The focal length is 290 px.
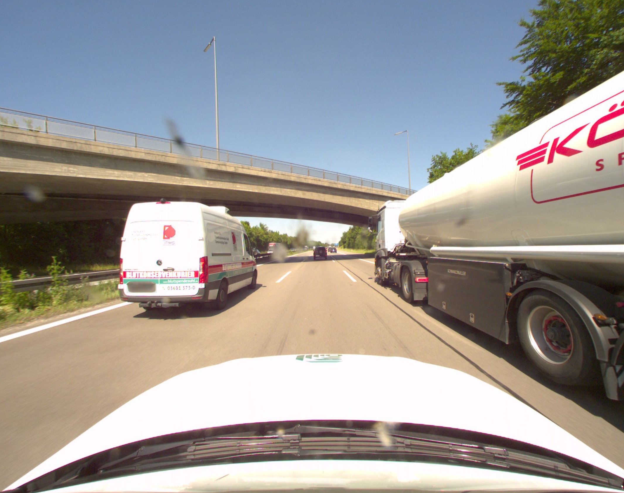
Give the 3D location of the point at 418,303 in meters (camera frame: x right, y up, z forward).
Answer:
(2.60, -1.37, 6.88)

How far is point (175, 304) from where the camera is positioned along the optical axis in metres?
4.91

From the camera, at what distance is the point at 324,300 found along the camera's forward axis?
8212 mm

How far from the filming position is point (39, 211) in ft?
75.4

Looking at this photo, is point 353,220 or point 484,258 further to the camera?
point 353,220

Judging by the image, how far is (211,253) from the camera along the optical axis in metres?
6.59

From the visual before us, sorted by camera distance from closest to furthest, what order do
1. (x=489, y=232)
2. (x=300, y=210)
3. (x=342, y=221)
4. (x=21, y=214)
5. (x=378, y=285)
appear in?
(x=489, y=232)
(x=378, y=285)
(x=21, y=214)
(x=300, y=210)
(x=342, y=221)

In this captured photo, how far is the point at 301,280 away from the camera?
43.3ft

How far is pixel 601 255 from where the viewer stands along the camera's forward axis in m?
2.48

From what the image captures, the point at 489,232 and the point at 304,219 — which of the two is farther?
the point at 304,219

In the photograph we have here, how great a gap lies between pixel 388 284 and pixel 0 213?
2872cm

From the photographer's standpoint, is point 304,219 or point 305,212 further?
point 304,219

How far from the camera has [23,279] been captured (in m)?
7.76

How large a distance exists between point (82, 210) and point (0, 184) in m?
8.16

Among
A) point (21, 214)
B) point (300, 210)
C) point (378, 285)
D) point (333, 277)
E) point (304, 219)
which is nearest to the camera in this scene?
point (378, 285)

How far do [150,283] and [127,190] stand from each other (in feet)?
65.3

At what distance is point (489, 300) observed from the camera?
403 centimetres

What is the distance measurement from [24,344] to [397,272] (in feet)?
28.8

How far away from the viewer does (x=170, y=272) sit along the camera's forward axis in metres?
4.92

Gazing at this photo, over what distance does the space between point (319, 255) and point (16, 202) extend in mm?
27642

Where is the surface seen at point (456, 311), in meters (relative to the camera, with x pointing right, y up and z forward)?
(2.56, -1.14, 5.03)

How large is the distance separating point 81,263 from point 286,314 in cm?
4067

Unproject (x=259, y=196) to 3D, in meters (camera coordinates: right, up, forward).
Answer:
(-4.80, 4.53, 26.50)
